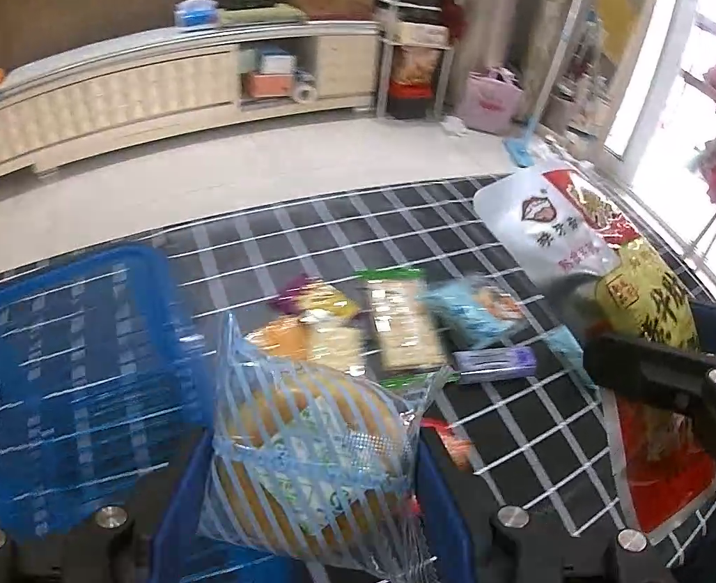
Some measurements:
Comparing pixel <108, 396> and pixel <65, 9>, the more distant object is pixel <65, 9>.
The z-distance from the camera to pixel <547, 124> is 1.977 m.
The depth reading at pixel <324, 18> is 1.390 m.
